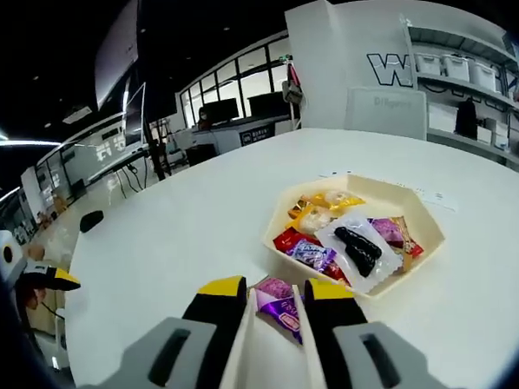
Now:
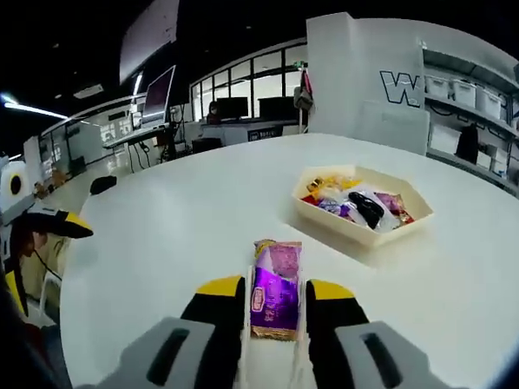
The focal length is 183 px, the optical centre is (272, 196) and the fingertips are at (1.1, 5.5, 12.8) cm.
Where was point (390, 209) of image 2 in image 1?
[391, 241]
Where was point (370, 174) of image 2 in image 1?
[366, 184]
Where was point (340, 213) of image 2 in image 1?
[323, 262]
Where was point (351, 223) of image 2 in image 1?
[334, 281]
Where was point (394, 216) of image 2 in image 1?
[395, 251]
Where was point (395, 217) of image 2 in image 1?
[396, 252]
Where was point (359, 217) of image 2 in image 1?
[348, 262]
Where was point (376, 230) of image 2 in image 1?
[371, 277]
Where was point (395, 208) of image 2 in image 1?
[397, 239]
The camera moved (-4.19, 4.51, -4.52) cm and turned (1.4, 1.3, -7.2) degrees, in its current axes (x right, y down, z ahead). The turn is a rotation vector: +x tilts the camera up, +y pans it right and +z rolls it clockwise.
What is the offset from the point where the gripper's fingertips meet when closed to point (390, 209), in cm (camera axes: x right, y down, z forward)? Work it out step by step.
Same point in image 1: (391, 241)
Lens distortion: too large to triangulate
Depth: about 19.6 cm
Right of the camera: about 14.9 cm
Down from the camera: about 1.7 cm
From the fingertips = (right, down, depth) - fingertips = (14.9, 1.7, 19.6) - (1.1, 5.5, 12.8) = (13.8, -3.8, 6.8) cm
If I closed now, would that point be between the fingertips? no
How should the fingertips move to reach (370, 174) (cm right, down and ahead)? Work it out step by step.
Same point in image 1: (366, 184)
Lens distortion: too large to triangulate
Depth: about 30.9 cm
Right of the camera: about 18.3 cm
Down from the camera: about -4.2 cm
From the fingertips = (right, down, depth) - fingertips = (18.3, -4.2, 30.9) - (1.1, 5.5, 12.8) = (17.2, -9.7, 18.1) cm
If I closed now, would that point be between the fingertips? no
